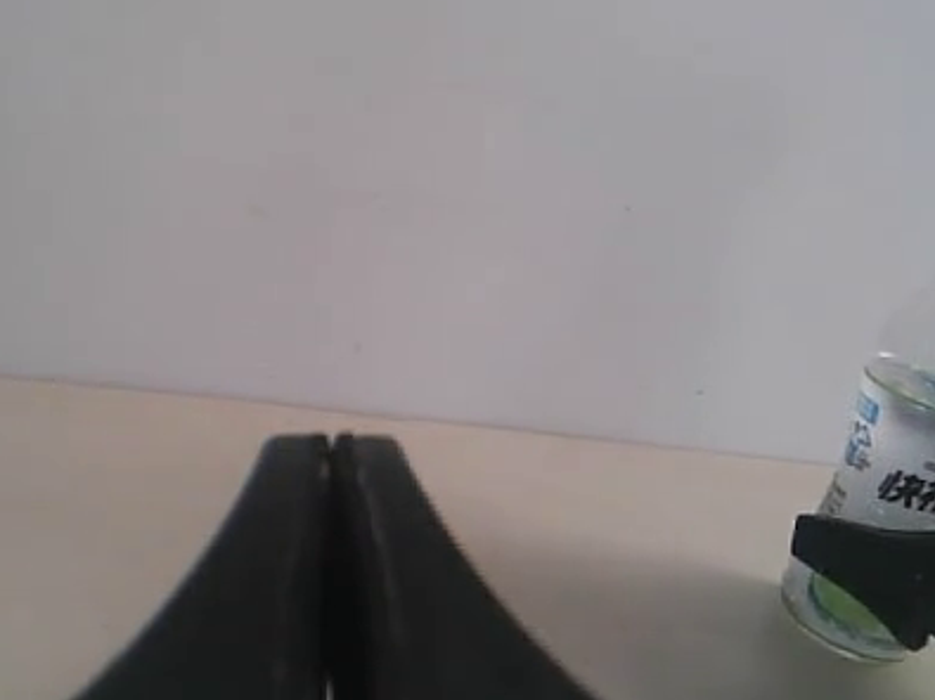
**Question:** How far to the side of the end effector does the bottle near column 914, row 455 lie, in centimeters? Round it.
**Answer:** Right 24 centimeters.

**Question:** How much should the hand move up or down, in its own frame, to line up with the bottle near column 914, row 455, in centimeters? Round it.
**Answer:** Down 19 centimeters.

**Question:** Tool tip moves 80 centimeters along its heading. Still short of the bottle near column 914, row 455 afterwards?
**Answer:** No.

